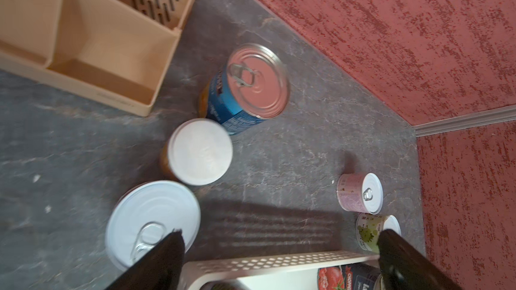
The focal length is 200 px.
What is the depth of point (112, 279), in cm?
20.7
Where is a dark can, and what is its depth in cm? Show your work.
Pixel: (244, 96)
Opposite edges: (219, 71), (275, 116)
Apparent span = √((275 − 219)² + (116 − 71)²) = 72 px
True span ≈ 7.7 cm
Depth = focal length × true span ÷ apparent span = 200 × 7.7 ÷ 72 = 21.4 cm
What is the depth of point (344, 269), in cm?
33.4
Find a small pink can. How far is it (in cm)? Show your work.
Pixel: (360, 189)
Opposite edges: (336, 193), (382, 193)
Apparent span = 382 − 336 = 46 px
True span ≈ 9.8 cm
Depth = focal length × true span ÷ apparent span = 200 × 9.8 ÷ 46 = 42.6 cm
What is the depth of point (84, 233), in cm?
20.2
